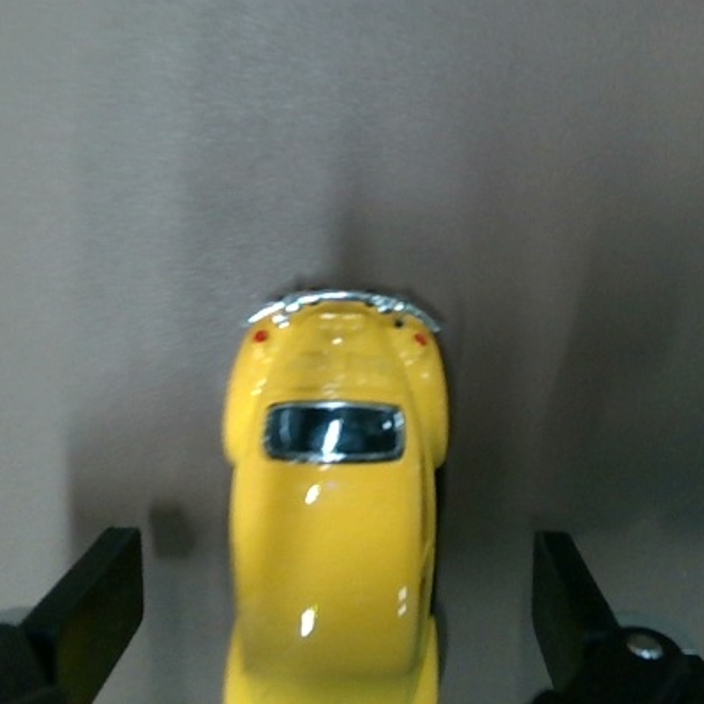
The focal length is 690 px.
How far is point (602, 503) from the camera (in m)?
0.143
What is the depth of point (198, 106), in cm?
12.7
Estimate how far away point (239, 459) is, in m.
0.126
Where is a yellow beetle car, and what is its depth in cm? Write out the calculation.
Position in the image: (336, 411)
Opposite edges: (232, 496), (434, 496)
Apparent span = 434 - 232 = 202 px
Physical span ≈ 3.7 cm
Depth = focal length * physical span / apparent span = 690 * 3.7 / 202 = 12.6 cm
